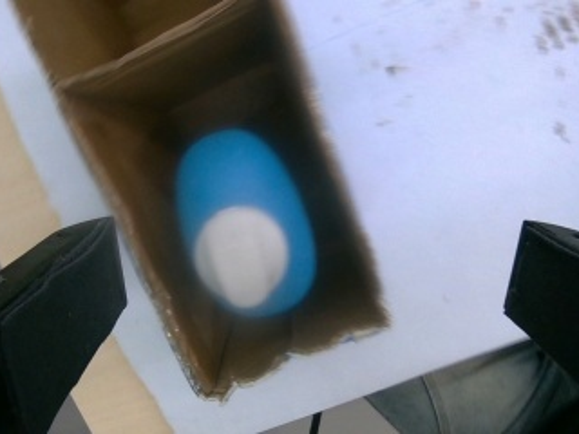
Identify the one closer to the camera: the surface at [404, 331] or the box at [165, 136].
The box at [165, 136]
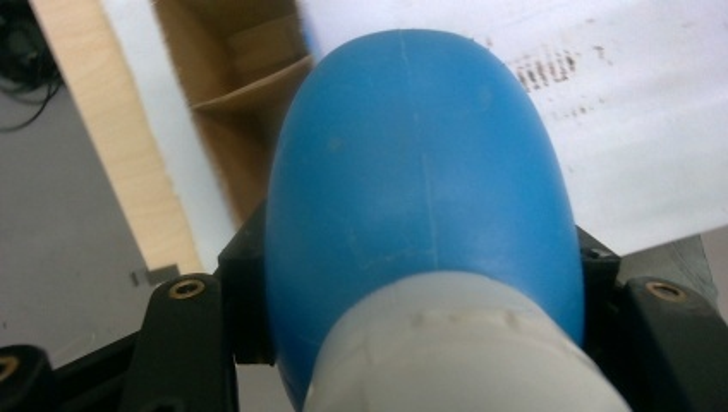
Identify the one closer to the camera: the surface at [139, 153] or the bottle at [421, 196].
The bottle at [421, 196]
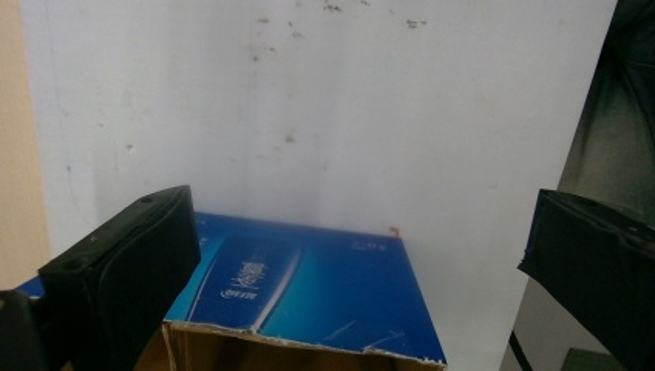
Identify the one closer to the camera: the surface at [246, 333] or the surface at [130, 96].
The surface at [246, 333]
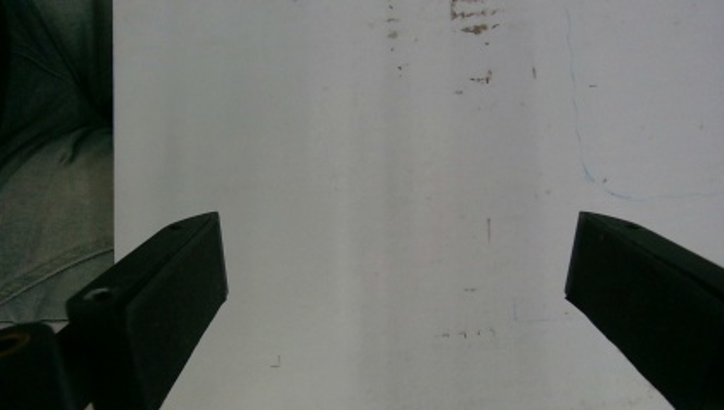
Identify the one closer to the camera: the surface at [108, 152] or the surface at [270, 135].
The surface at [270, 135]
